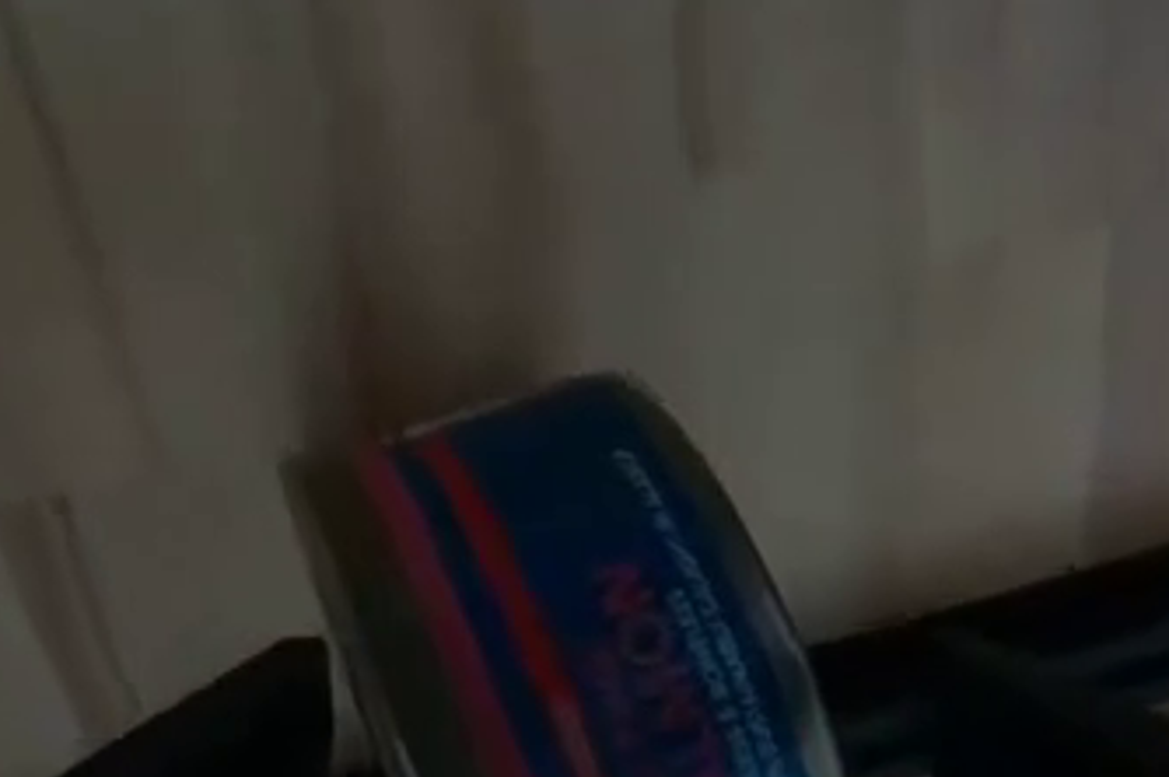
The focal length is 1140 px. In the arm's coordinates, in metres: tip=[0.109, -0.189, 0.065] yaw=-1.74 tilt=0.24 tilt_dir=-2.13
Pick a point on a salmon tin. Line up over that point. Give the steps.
Salmon tin: pixel (558, 617)
Spot straight below the gripper: (620, 655)
Offset right in the picture ≈ -0.006 m
Offset up in the picture ≈ 0.003 m
Picture right, in the arm's axes = (cos(yaw), sin(yaw)) = (cos(-1.74), sin(-1.74)) = (-0.168, -0.986)
Picture up, in the arm's axes = (-sin(yaw), cos(yaw)) = (0.986, -0.168)
Move = offset right × picture right + offset up × picture up = -0.006 × (-0.168, -0.986) + 0.003 × (0.986, -0.168) = (0.004, 0.005) m
New position = tip + move = (0.109, -0.189) + (0.004, 0.005) = (0.113, -0.184) m
Distance to move = √(0.004² + 0.005²) = 0.006 m
Lined up already (within 0.02 m)? 0.006 < 0.02, so yes
